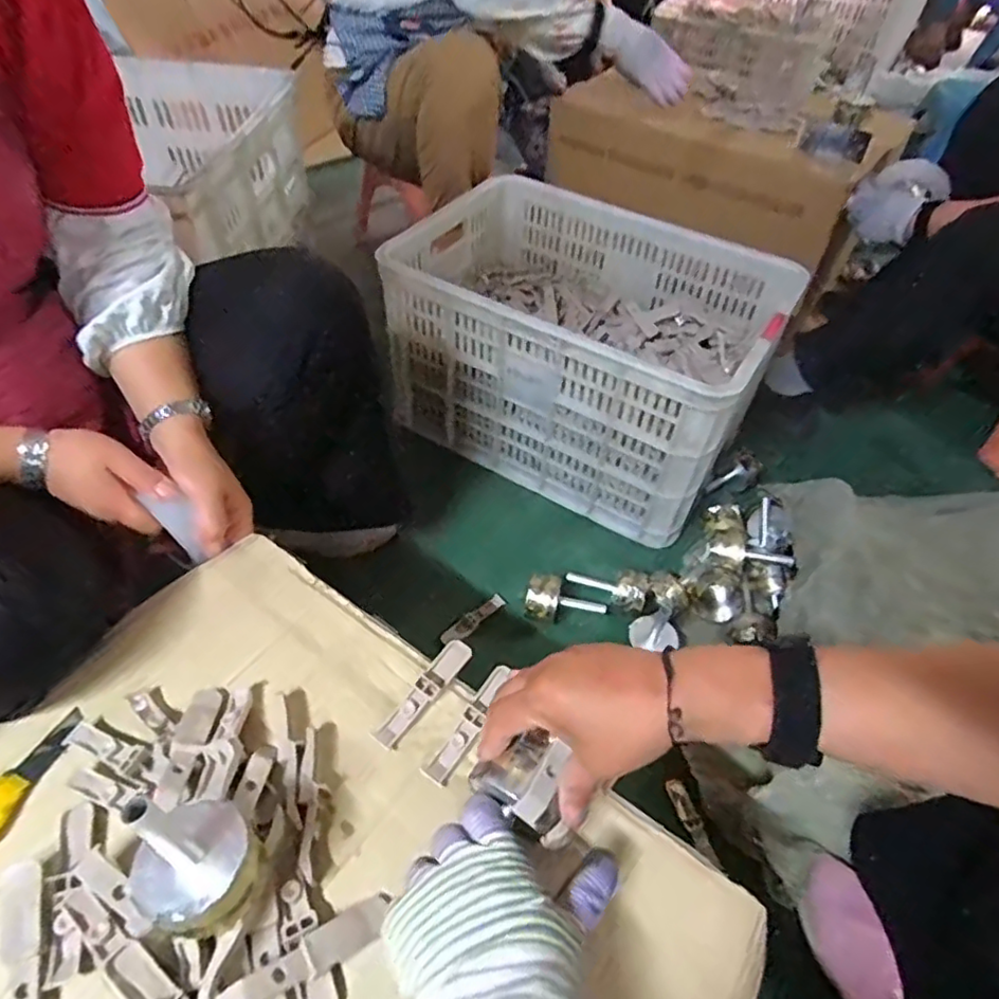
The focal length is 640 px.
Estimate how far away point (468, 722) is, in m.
0.472
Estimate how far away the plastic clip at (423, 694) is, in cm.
49.4
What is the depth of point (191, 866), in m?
0.319
